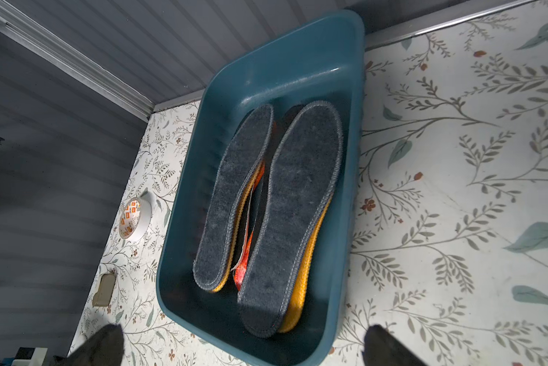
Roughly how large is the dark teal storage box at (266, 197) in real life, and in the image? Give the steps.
Real size: about 34.4 cm
Opposite edges: (237, 357), (297, 28)
Size in pixels = sqrt((297 - 237)^2 + (357 - 28)^2) = 334 px
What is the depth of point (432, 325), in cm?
20.3
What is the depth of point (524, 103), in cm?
20.7
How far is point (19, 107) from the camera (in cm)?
55.9
